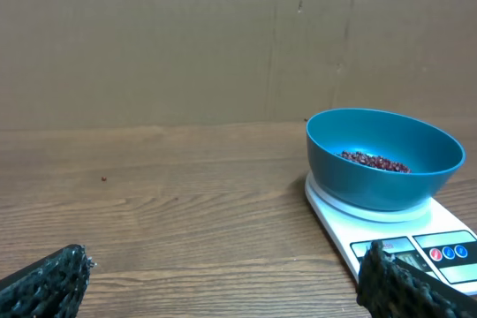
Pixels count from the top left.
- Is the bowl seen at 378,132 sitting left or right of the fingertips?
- right
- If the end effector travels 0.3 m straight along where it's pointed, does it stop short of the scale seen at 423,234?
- nope
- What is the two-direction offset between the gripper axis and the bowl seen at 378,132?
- right 21.0 cm, down 7.1 cm
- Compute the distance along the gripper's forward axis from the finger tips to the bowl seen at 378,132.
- 30.7 cm
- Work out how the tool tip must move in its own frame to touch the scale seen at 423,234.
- right 21.0 cm, down 13.5 cm, forward 17.0 cm
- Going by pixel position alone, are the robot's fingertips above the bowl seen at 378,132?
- nope
